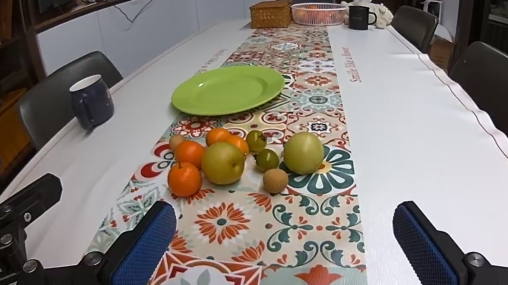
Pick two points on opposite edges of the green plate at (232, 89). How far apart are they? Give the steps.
Actual size ≈ 21.8 cm
Edge pixels: (171, 99), (283, 81)
Apparent size = √((283 - 171)² + (99 - 81)²) = 113 px
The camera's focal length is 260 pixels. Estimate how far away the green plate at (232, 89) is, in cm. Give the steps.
Distance = focal length × actual size / apparent size = 260 × 21.8 / 113 = 50.2 cm
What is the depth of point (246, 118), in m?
0.43
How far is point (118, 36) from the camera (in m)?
1.16
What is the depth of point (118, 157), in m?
0.35
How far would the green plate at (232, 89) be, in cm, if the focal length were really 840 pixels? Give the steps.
Distance = focal length × actual size / apparent size = 840 × 21.8 / 113 = 162.1 cm
